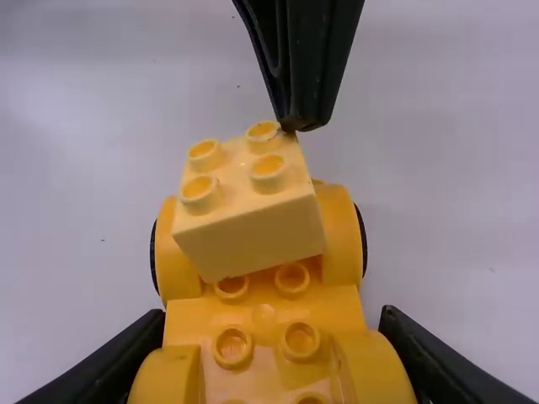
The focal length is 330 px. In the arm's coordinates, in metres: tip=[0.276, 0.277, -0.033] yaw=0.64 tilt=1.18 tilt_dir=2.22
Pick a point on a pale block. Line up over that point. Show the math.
Pale block: at (251, 230)
Going straight down, the gripper lands at: (272, 326)
Error right in the image ≈ -0.004 m
Error up in the image ≈ 0.008 m
Image right, in the arm's axes = (cos(yaw), sin(yaw)) = (cos(0.64), sin(0.64)) = (0.802, 0.597)
Image up, in the arm's axes = (-sin(yaw), cos(yaw)) = (-0.597, 0.802)
Move = error right × image right + error up × image up = -0.004 × (0.802, 0.597) + 0.008 × (-0.597, 0.802) = (-0.008, 0.004) m
Target = tip + move = (0.276, 0.277) + (-0.008, 0.004) = (0.268, 0.281) m
Distance to move = √((-0.008)² + 0.004²) = 0.009 m
Lined up before the move (within 0.02 m)? 0.009 < 0.02, so yes
